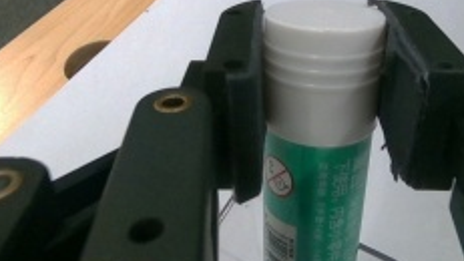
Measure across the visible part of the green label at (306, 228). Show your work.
True span ~ 2.3 cm
Edges: (266, 226), (359, 231)
Span in pixels = sqrt((359 - 266)**2 + (231 - 226)**2) = 93 px
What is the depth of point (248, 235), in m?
0.238
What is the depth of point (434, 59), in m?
0.080
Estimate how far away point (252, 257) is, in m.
0.230
